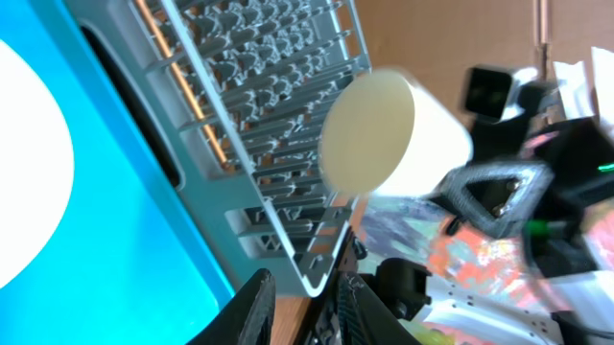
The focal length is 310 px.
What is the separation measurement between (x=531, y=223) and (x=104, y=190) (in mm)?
382

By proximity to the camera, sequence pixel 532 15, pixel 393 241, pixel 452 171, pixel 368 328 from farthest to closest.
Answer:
pixel 393 241 → pixel 532 15 → pixel 452 171 → pixel 368 328

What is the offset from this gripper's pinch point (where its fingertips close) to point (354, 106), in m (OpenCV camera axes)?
(0.029, -0.074, 0.093)

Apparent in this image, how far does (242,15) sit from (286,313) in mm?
413

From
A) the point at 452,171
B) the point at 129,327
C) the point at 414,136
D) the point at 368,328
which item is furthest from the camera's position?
the point at 129,327

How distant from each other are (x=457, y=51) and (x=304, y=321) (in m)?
0.726

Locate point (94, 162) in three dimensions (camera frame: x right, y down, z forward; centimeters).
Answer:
(-17.1, -0.9, 24.9)

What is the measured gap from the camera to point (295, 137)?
1.595 feet

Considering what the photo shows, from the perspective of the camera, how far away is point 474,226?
0.220 meters

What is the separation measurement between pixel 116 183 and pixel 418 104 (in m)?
0.245

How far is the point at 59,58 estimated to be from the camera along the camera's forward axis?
0.774 ft

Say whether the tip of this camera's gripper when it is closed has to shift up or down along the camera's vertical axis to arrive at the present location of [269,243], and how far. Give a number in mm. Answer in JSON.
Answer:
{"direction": "down", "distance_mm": 37}

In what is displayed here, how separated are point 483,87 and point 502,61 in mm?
637

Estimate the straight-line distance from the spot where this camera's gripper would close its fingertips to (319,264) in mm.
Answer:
291

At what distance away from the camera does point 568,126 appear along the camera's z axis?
266 mm

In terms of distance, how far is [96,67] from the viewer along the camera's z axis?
24.5cm

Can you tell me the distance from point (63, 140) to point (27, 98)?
0.031 m

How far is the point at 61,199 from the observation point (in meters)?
0.206

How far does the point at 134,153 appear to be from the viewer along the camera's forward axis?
0.273 m

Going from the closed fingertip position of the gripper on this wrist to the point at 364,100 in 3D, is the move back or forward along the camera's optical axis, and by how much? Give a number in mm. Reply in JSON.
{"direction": "forward", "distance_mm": 89}

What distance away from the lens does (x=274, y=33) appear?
477mm

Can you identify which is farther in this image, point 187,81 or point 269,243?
point 269,243

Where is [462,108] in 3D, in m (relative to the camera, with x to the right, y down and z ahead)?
(0.135, -0.057, 0.271)

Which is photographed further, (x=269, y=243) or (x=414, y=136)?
(x=269, y=243)

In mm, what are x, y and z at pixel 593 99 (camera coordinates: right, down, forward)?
(673, -176, 726)

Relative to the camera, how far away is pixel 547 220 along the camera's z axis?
0.285 metres

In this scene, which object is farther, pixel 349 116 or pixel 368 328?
pixel 349 116
